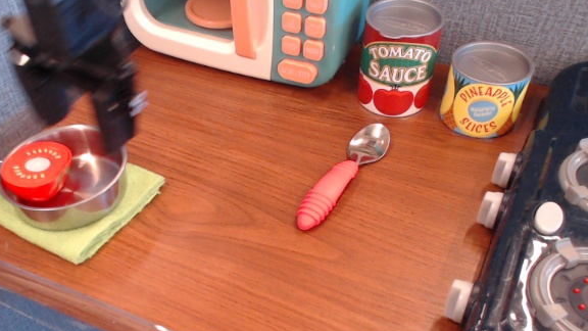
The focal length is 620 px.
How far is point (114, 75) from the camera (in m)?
0.356
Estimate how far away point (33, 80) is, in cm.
38.3
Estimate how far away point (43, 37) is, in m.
0.349
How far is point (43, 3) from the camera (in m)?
0.329
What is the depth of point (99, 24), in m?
0.356
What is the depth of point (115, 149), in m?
0.384
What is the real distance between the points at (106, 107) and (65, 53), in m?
0.037
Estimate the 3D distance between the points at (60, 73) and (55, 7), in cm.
5.6
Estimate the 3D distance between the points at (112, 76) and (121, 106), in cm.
1.8
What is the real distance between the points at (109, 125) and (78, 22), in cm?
5.9
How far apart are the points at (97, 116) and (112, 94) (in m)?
0.023
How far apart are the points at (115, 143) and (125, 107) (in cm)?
2.7
